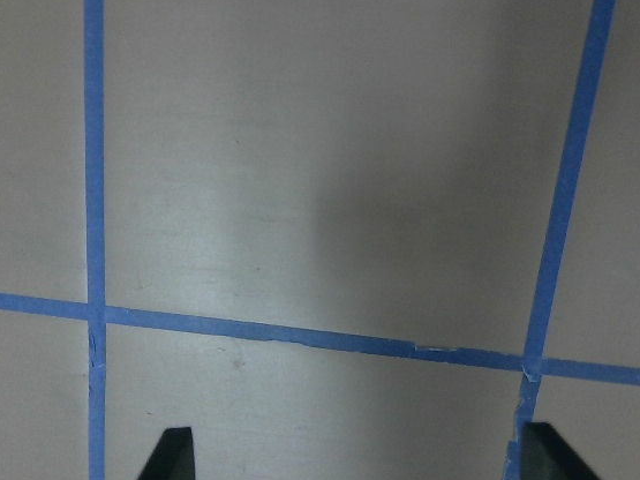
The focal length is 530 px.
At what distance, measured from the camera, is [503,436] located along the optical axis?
0.30 metres

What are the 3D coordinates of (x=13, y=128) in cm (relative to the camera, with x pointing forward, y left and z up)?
(27.6, 16.0, 5.8)

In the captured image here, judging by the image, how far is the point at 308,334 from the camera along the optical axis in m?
0.29

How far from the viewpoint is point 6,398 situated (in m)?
0.31

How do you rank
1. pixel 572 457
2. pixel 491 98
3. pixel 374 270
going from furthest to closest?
pixel 374 270
pixel 491 98
pixel 572 457

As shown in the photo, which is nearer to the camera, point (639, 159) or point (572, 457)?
point (572, 457)

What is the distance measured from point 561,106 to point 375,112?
3.48 inches

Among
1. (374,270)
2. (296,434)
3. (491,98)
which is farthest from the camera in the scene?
(296,434)

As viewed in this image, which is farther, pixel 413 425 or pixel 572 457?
pixel 413 425

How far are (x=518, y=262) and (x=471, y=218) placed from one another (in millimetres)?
34

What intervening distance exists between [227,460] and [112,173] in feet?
0.58

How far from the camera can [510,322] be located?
0.28m

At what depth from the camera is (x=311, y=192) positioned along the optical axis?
275mm

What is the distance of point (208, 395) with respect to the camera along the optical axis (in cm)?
30.4

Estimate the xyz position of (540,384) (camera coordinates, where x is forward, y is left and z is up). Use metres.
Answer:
(0.291, -0.119, -0.078)

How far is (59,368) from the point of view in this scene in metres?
0.31

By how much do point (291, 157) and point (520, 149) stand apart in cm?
11.3

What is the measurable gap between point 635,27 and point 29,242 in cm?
32.3

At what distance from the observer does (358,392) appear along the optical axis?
29.8cm

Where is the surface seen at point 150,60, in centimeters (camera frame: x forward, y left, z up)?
(26.5, 8.4, 8.9)

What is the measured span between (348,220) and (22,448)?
0.24 metres

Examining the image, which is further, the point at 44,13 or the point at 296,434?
the point at 296,434

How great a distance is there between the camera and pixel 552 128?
0.26 m
